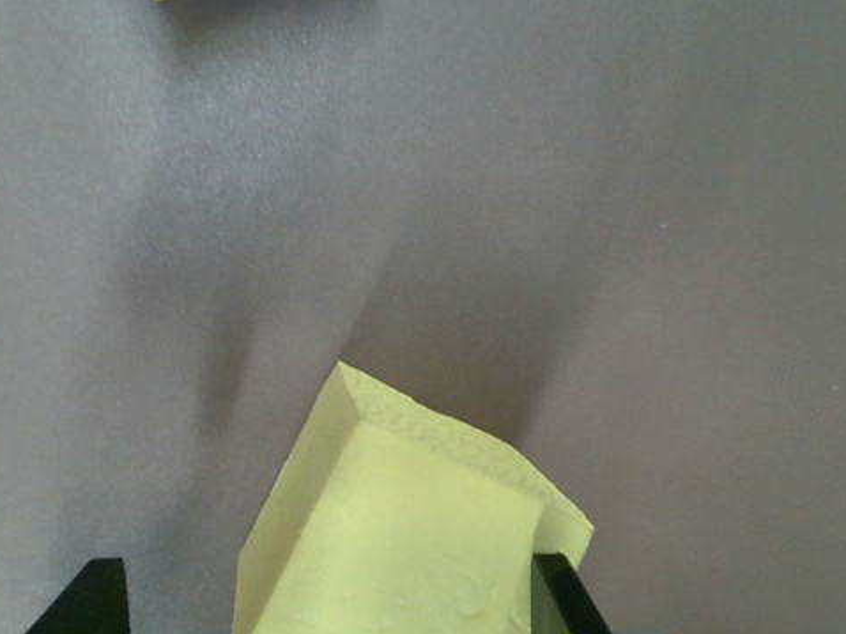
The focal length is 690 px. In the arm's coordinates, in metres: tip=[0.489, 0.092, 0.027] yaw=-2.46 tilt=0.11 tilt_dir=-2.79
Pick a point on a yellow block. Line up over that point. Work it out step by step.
Yellow block: at (381, 603)
Going straight down, the gripper lands at: (330, 562)
Offset right in the image ≈ 0.010 m
Offset up in the image ≈ 0.004 m
Image right, in the arm's axes = (cos(yaw), sin(yaw)) = (cos(-2.46), sin(-2.46)) = (-0.777, -0.630)
Image up, in the arm's axes = (-sin(yaw), cos(yaw)) = (0.630, -0.777)
Move = offset right × image right + offset up × image up = 0.010 × (-0.777, -0.630) + 0.004 × (0.630, -0.777) = (-0.005, -0.009) m
Goal = tip + move = (0.489, 0.092) + (-0.005, -0.009) = (0.484, 0.083) m
Distance to move = √((-0.005)² + (-0.009)²) = 0.010 m
Lined up already (within 0.02 m)? 0.010 < 0.02, so yes
